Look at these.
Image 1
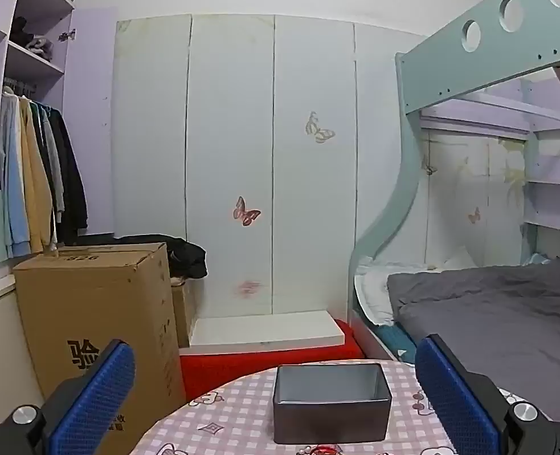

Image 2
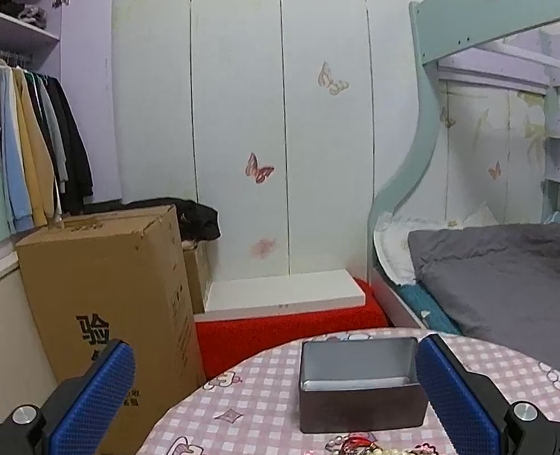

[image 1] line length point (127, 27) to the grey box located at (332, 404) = 6 ft
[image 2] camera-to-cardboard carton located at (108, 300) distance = 3 ft
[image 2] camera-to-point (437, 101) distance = 5 ft
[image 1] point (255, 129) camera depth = 5 ft
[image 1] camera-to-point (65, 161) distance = 4 ft
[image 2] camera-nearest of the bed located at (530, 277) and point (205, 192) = the bed located at (530, 277)
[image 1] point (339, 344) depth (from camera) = 4 ft
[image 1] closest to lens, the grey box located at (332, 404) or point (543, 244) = the grey box located at (332, 404)
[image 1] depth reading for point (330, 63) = 5 ft
